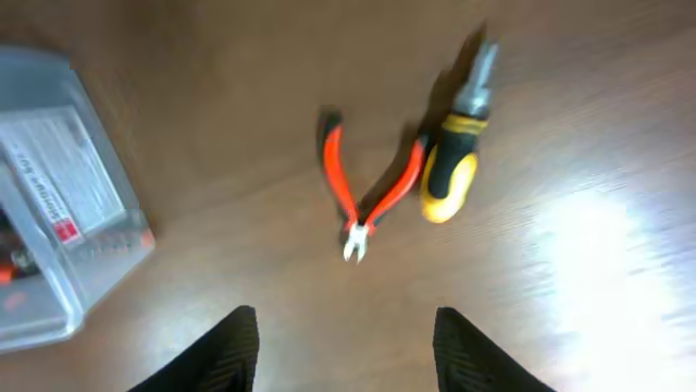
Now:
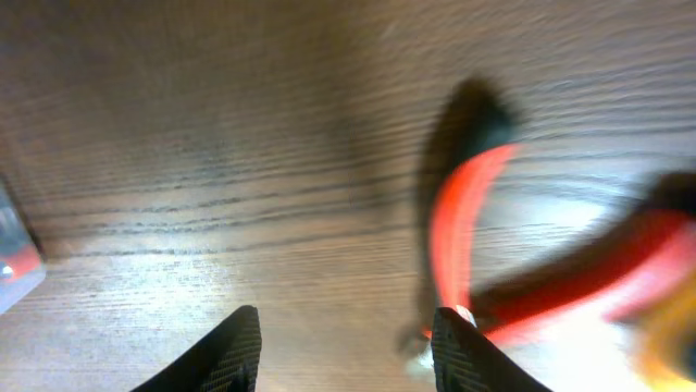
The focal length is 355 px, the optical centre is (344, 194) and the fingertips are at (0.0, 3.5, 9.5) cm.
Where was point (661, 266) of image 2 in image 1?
[415, 165]
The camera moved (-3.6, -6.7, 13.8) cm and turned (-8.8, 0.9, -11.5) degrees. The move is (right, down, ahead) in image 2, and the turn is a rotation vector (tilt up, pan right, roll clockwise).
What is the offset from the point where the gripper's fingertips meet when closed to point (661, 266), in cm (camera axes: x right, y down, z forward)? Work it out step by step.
Match in image 1: (415, 165)
Lens distortion: small
Without the rotation = (415, 165) rotated by (8.8, -0.9, 11.5) degrees = (421, 124)
Shift in x = 421 − 661 = -240 px
Pixels from centre = 421 − 344 = 77 px
Depth = (focal length × move right − pixels from centre × move ahead) / shift = (355 × (-3.6) − 77 × 13.8) / (-240) = (-1278 − 1062.6) / (-240) = -2340.6 / (-240) = 9.8 cm
Right of the camera = (x − centre x) × depth / focal length = (661 − 344) × 9.8 / 355 = 8.8 cm
Down from the camera = (y − centre y) × depth / focal length = (266 − 194) × 9.8 / 355 = 2.0 cm
From the fingertips = (right, down, depth) − fingertips = (8.8, 2.0, 9.8) − (0.0, 3.5, 9.5) = (8.8, -1.5, 0.3) cm
Would closing now pinch that exact spot? no
